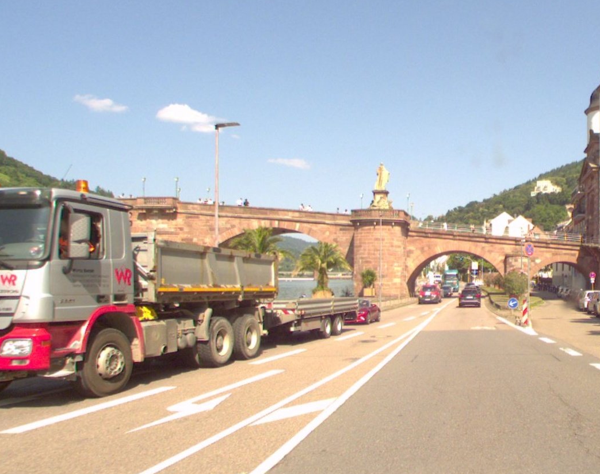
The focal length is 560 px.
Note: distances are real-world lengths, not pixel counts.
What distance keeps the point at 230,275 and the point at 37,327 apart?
497 centimetres

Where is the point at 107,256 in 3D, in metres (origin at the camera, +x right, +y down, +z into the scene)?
(-2.79, 0.34, 9.84)

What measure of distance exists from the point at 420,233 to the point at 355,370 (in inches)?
2164

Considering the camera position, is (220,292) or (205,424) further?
(220,292)

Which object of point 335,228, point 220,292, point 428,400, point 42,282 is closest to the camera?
point 428,400

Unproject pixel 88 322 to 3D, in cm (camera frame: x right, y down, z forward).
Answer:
(-293, 129, 936)

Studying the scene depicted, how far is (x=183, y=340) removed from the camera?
11.7 meters

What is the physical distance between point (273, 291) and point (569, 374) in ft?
27.0

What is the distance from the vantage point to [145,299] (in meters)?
10.8

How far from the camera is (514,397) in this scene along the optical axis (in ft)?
23.7

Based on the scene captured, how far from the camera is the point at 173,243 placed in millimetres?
11184

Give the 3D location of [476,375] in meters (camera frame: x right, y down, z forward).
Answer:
(3.05, 2.38, 9.25)

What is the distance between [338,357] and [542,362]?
485 centimetres

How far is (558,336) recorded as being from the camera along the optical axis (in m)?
16.2

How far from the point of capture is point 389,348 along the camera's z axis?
47.9ft

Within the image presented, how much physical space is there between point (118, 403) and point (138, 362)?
5.06 feet

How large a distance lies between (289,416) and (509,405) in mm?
2772

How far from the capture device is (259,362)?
523 inches

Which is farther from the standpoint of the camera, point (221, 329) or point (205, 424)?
point (221, 329)

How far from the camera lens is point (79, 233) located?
906 cm

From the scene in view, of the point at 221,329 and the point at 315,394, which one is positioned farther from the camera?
the point at 221,329

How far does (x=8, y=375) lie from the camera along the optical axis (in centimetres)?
882

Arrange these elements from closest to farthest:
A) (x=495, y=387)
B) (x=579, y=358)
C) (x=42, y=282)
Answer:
(x=495, y=387) → (x=42, y=282) → (x=579, y=358)
